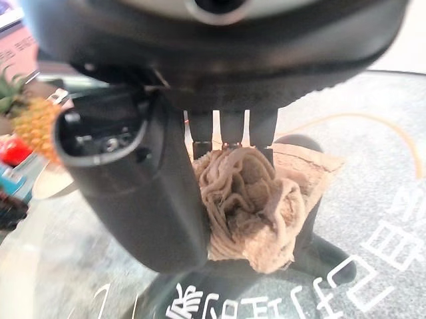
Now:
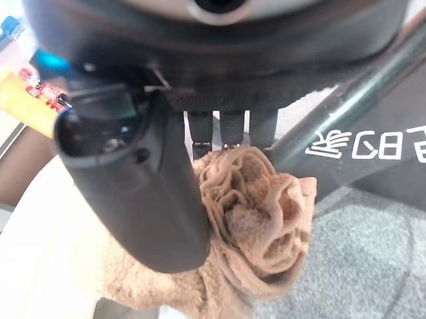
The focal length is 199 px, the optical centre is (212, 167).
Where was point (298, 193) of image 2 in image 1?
moved
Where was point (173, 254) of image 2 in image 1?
moved
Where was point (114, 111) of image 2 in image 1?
on the gripper
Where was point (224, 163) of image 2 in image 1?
moved
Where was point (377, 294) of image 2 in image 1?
out of view
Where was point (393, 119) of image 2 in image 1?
[244, 285]
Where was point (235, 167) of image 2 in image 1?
moved
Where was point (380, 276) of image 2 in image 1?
out of view
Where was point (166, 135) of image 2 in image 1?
on the gripper
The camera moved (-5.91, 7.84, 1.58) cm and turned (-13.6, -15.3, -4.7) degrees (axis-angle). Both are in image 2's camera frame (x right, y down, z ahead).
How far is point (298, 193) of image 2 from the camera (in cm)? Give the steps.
Same point in image 1: it moved, so can't triangulate
Depth by eye ≈ 9.0 cm
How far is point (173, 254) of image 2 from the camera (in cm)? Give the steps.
Same point in image 1: it moved, so can't triangulate
Depth by eye ≈ 8.5 cm
